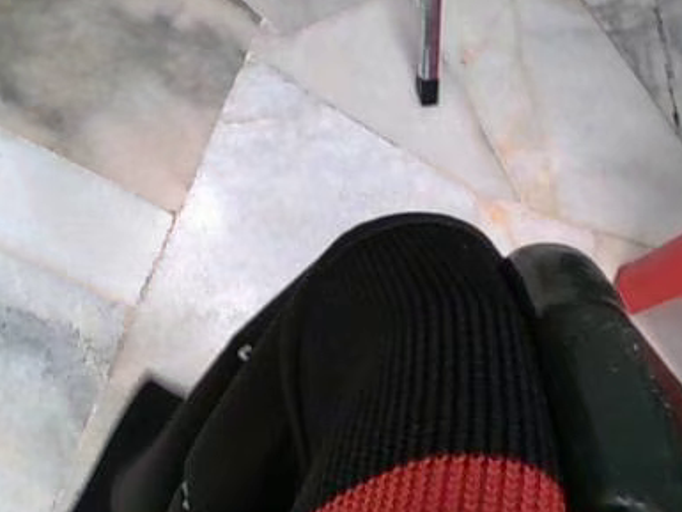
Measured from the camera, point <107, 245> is 77.3 centimetres away.
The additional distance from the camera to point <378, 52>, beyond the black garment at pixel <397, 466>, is 86.2 centimetres.
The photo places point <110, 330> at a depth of 73.6 centimetres.
